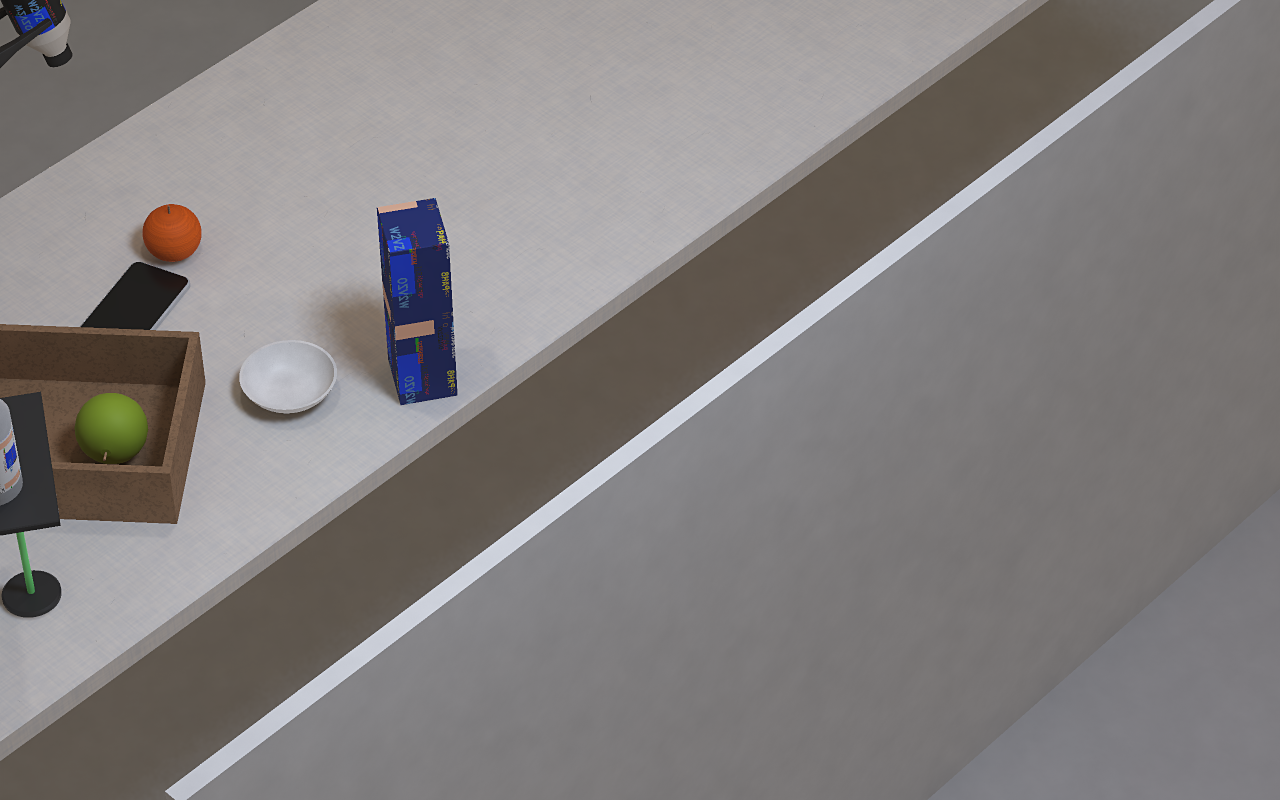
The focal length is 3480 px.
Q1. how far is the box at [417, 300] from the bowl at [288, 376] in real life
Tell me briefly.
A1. They're about 0.21 m apart.

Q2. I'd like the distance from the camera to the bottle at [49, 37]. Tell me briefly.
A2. Around 3.78 m.

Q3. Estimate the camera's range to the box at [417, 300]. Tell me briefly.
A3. Looks like 3.52 m.

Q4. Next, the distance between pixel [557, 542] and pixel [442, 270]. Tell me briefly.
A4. About 0.42 m apart.

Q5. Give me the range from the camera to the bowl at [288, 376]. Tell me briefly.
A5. The bowl at [288, 376] sits about 3.65 m away.

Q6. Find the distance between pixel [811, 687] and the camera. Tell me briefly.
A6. 3.78 m.

